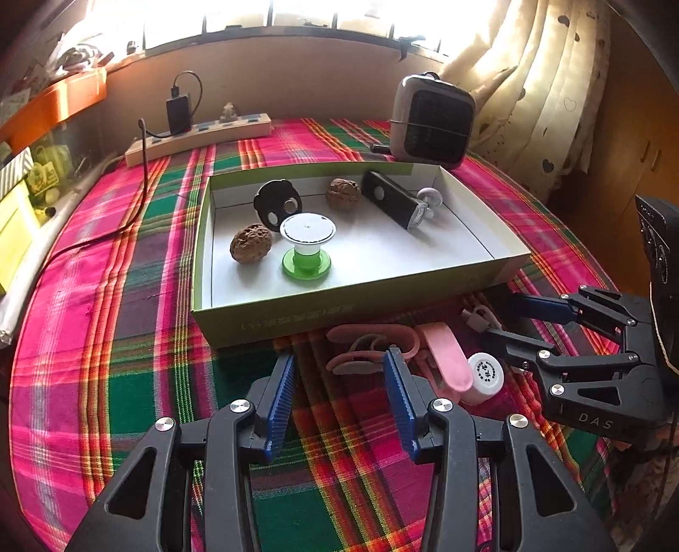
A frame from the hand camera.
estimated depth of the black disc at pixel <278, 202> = 19.2 cm
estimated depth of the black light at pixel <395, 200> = 22.0 cm
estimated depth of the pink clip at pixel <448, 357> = 12.4 cm
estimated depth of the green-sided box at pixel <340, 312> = 14.2 cm
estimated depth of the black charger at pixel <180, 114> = 29.1 cm
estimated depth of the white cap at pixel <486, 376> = 12.2 cm
